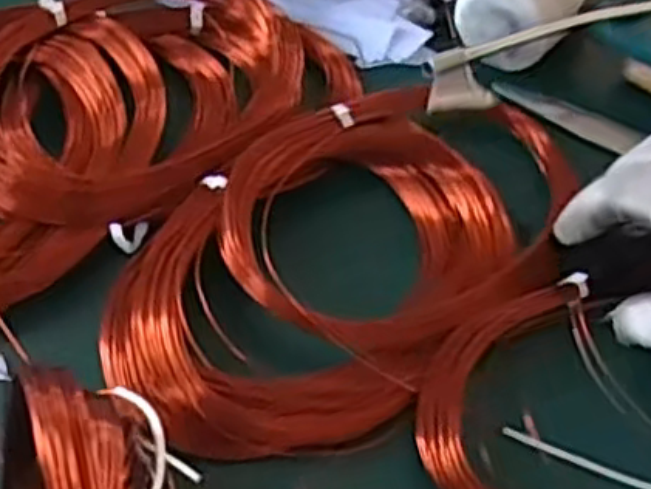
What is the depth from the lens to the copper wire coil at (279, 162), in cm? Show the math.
Opposite edges: (170, 443), (533, 118)
Physical span across the view ≈ 19.3 cm
Span in pixels = √((533 − 170)² + (443 − 118)²) = 487 px
Focal length ≈ 960 px
Distance = focal length × physical span ÷ span in pixels = 960 × 19.3 ÷ 487 = 38.0 cm
